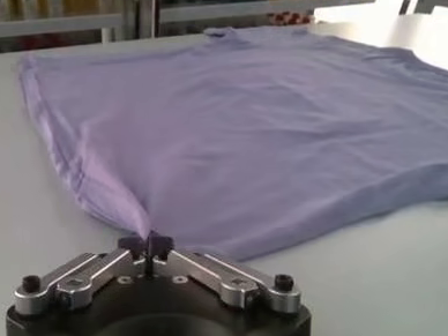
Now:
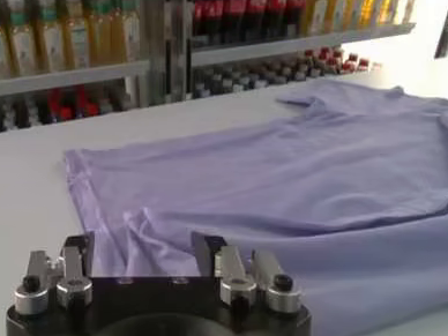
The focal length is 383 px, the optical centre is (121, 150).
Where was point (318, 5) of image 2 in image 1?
out of view
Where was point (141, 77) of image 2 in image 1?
[117, 31]
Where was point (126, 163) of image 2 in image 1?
[70, 81]
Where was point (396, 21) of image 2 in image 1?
out of view
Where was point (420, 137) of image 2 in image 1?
[325, 73]
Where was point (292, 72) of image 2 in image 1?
hidden
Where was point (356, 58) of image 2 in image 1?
[322, 24]
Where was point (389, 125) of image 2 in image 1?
[304, 64]
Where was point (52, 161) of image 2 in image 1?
[7, 78]
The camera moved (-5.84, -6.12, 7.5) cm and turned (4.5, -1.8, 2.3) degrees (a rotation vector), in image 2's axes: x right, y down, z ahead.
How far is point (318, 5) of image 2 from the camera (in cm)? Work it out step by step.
In image 1: out of view, so can't triangulate
Depth by eye ~ 117.2 cm
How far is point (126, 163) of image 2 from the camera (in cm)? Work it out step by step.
In image 1: (70, 81)
Lens distortion: small
Corrected for the turn = (70, 81) rotated by (-4.5, 1.8, -2.3) degrees = (81, 114)
Disparity in y = 114 - 163 = -49 px
Pixels from centre = 114 - 150 = -36 px
Depth = (focal length * move down - pixels from centre * move ahead) / disparity = (383 * (-6.12) - (-36) * 7.5) / (-49) = (-2343.96 - (-270)) / (-49) = -2073.96 / (-49) = 42.3 cm
